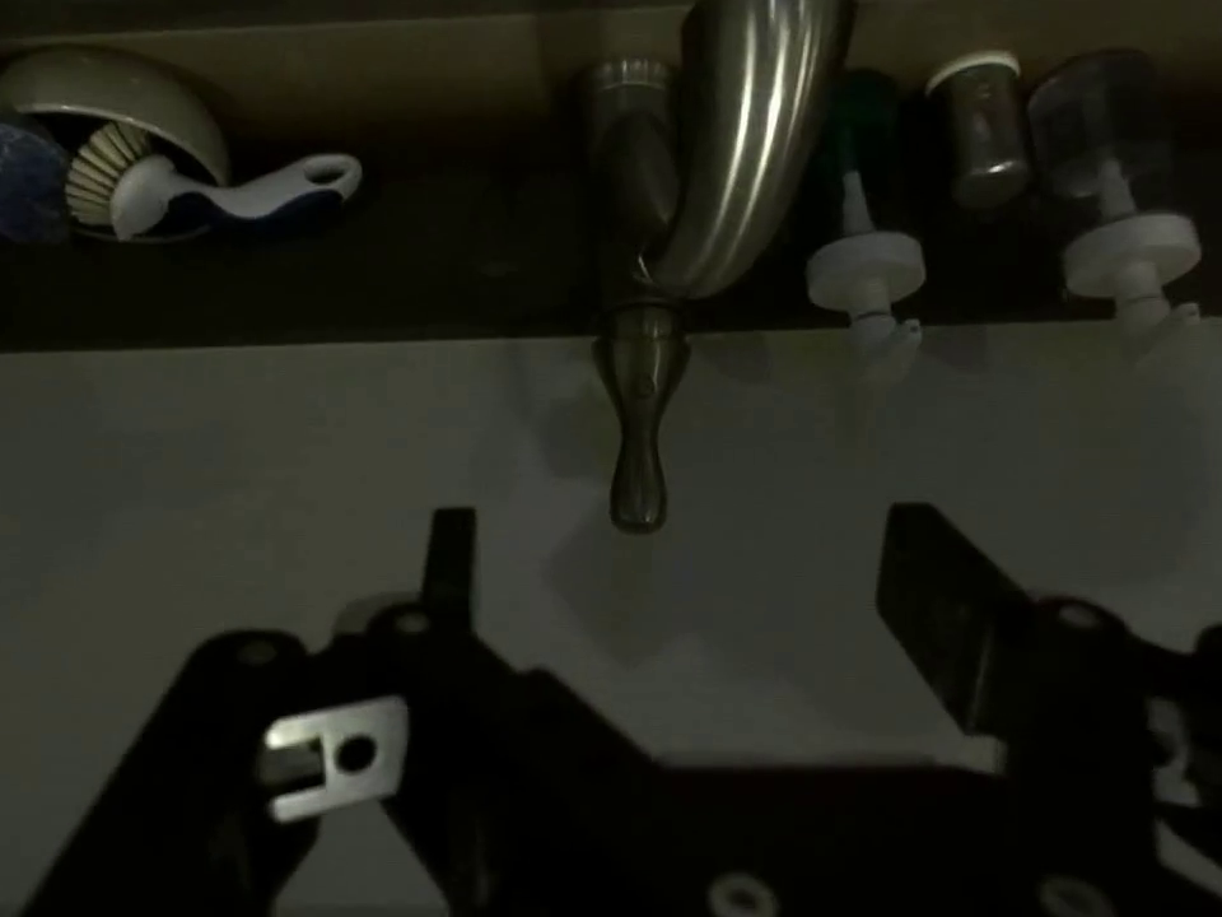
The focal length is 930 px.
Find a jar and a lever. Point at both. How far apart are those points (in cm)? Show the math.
Jar: at (984, 133), depth ≈ 50.8 cm
Lever: at (640, 438), depth ≈ 44.8 cm
Offset in the image plane ≈ 25.7 cm
Depth offset = 50.8 − 44.8 = 6.0 cm
Total distance = √(offset in the image plane² + depth offset²) = √(25.7² + 6.0²) = 26.4 cm
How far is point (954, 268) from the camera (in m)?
0.549
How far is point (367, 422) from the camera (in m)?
0.581
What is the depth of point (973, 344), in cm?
57.4
